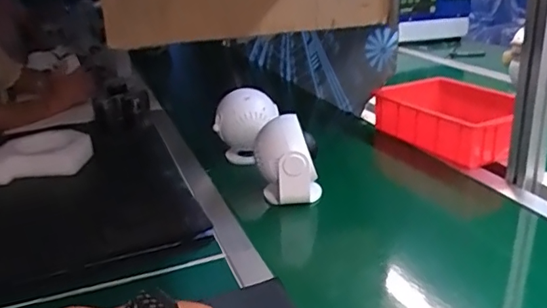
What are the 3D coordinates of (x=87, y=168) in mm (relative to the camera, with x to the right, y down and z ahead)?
(-323, 26, 897)

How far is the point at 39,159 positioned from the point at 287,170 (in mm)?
451

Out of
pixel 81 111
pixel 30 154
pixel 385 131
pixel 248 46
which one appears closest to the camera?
pixel 30 154

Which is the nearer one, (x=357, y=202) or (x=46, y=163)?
(x=46, y=163)

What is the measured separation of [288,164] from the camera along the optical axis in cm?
73.5

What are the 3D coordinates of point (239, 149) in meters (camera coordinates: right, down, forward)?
(-0.061, -0.008, 0.939)

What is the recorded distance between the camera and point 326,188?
1385mm

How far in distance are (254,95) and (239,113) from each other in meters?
0.044

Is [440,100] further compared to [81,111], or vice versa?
[81,111]

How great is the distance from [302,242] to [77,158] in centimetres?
42.5

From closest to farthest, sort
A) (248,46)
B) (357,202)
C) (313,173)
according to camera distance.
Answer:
(313,173) < (357,202) < (248,46)

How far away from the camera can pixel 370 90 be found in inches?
41.92

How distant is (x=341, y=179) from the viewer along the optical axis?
1.356 meters

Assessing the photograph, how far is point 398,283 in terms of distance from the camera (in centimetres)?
119.3

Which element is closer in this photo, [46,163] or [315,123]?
[46,163]

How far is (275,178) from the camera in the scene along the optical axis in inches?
30.77

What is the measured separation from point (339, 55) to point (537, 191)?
53.6 cm

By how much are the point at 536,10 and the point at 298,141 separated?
1.235 ft

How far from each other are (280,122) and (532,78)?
36.9 centimetres

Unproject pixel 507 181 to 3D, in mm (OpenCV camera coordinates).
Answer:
(365, 44, 806)

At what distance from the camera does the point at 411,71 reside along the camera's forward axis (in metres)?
1.720

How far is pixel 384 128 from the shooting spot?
1041 millimetres

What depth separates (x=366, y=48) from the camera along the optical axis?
105.2cm
